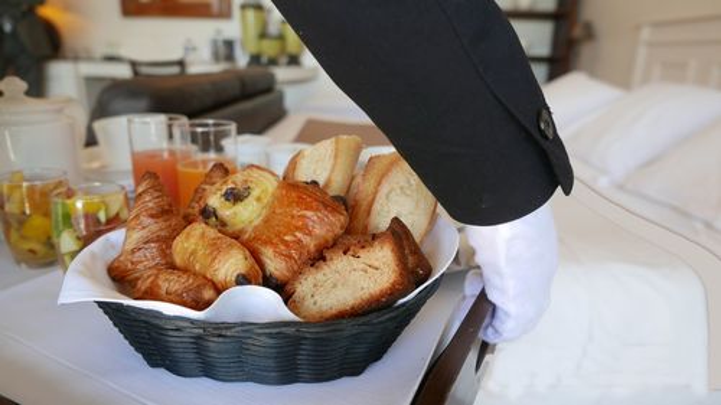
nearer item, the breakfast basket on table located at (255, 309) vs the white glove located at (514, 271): the breakfast basket on table
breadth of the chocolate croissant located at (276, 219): 7.8 centimetres
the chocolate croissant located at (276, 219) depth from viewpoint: 46.5 centimetres
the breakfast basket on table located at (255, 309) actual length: 26.0 centimetres
